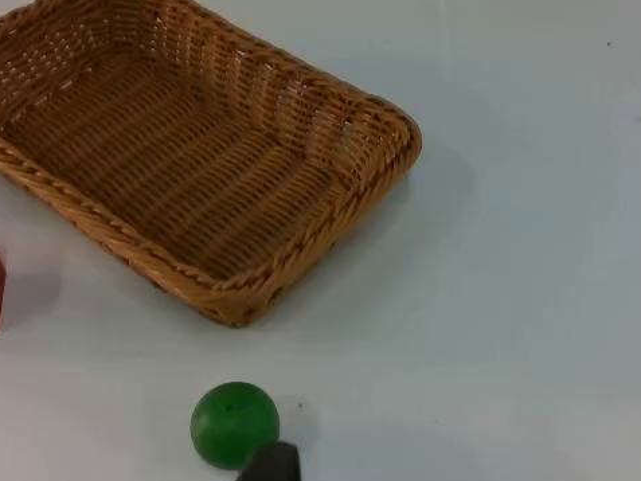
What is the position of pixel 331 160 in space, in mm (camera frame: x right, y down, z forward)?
(7, -52, 537)

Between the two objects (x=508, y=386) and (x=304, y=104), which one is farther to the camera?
(x=304, y=104)

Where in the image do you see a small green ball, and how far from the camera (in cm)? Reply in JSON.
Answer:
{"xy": [234, 425], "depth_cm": 38.6}

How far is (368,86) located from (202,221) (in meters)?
0.181

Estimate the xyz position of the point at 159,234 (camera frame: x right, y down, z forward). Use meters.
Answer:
(-0.098, -0.004, 0.500)

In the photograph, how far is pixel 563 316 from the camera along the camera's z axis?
0.471m

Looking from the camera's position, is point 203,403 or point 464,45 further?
point 464,45

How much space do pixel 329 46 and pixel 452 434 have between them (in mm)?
340

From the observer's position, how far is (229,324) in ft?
1.500

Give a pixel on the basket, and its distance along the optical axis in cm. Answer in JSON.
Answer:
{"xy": [312, 257], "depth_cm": 42.9}

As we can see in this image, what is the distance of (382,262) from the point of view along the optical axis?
49.9 cm

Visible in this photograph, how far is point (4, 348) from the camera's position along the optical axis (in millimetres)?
463

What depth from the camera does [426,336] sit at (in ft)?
1.521

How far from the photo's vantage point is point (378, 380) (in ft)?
1.462

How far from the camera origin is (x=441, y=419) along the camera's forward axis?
0.429 meters

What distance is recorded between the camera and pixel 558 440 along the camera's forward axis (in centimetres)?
42.1

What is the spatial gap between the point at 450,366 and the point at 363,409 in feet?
0.183

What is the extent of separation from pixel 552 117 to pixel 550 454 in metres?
0.263

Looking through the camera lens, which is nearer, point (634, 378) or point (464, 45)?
point (634, 378)
